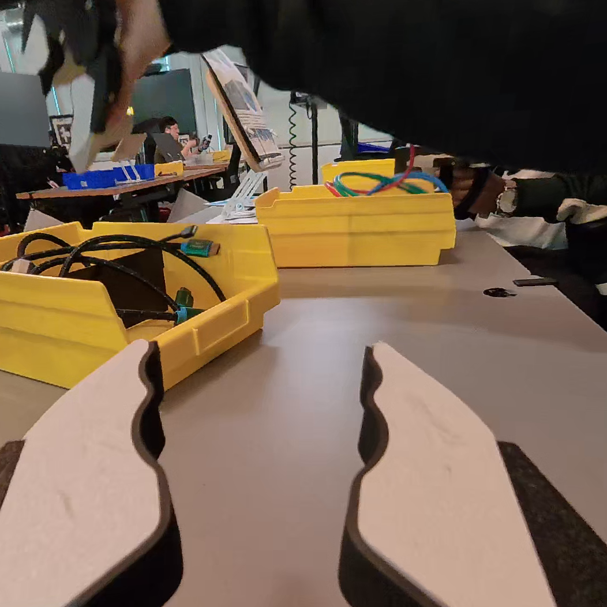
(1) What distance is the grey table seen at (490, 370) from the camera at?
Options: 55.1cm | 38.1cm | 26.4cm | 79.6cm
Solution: 38.1cm
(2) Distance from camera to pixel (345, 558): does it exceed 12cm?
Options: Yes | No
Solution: No
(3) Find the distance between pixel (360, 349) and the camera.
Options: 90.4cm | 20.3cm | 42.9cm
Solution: 42.9cm
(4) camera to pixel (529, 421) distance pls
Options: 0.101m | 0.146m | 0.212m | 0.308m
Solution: 0.308m
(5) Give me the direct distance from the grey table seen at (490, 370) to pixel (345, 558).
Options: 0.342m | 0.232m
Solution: 0.342m
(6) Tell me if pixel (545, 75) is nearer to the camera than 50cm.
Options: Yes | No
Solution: Yes
